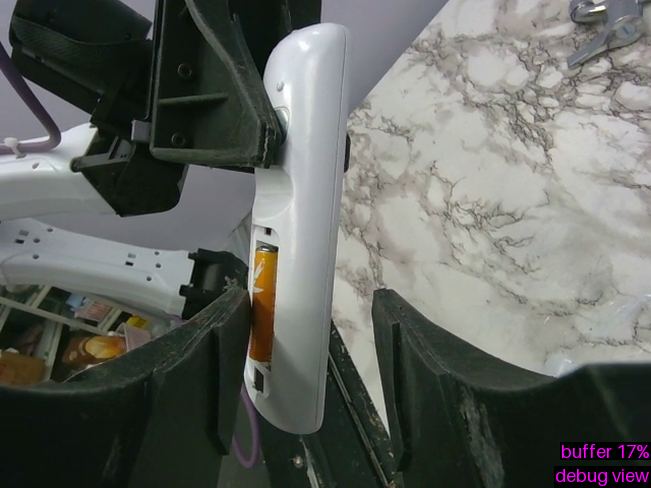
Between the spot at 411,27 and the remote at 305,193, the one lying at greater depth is the spot at 411,27.
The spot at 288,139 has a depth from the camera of 5.0 inches.
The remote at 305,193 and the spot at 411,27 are 26.4 inches apart.
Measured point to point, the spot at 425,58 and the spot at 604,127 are 12.6 inches apart.
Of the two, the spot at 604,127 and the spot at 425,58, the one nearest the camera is the spot at 604,127.
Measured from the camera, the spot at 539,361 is 12.0 inches away.
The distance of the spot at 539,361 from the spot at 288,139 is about 11.0 inches.
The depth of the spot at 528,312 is 12.9 inches.
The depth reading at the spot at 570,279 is 12.5 inches.
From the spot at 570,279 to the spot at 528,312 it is 1.6 inches.
